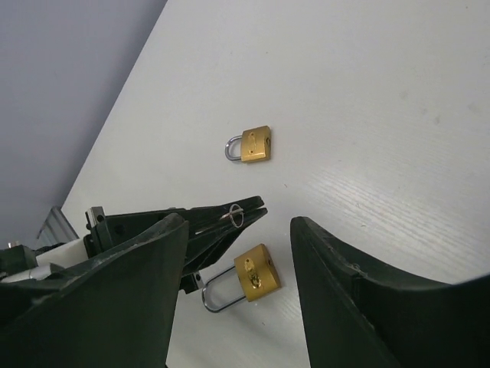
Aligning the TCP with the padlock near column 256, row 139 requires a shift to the right.
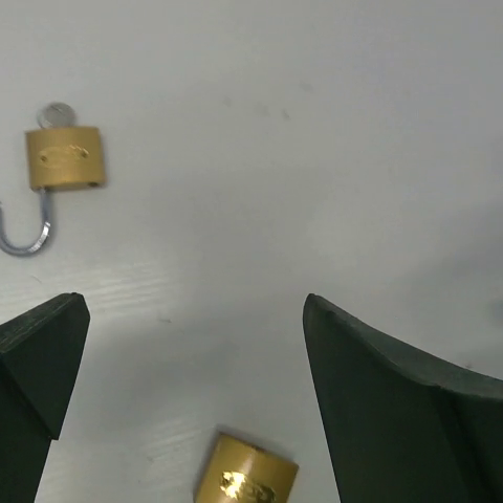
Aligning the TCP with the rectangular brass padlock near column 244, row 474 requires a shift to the right.
